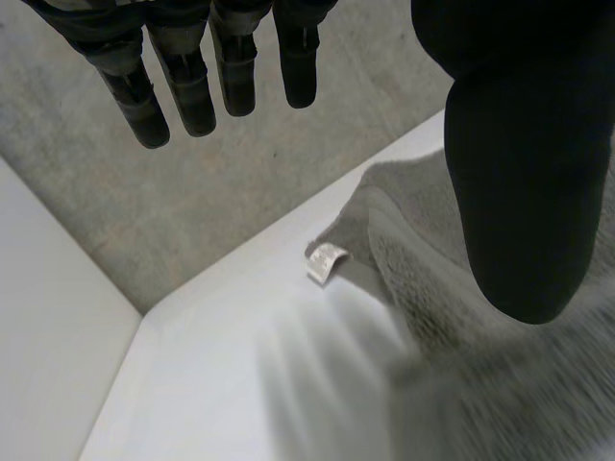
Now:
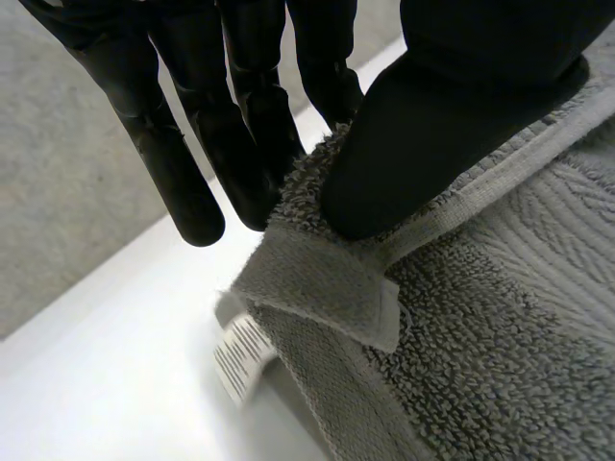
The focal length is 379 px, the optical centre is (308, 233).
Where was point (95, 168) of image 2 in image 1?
[272, 147]
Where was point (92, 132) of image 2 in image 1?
[273, 117]
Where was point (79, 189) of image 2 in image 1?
[259, 163]
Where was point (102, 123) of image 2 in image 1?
[281, 110]
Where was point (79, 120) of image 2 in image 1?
[265, 108]
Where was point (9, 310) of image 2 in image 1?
[204, 252]
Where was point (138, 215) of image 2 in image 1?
[300, 188]
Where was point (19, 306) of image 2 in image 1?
[210, 250]
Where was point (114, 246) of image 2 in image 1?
[280, 212]
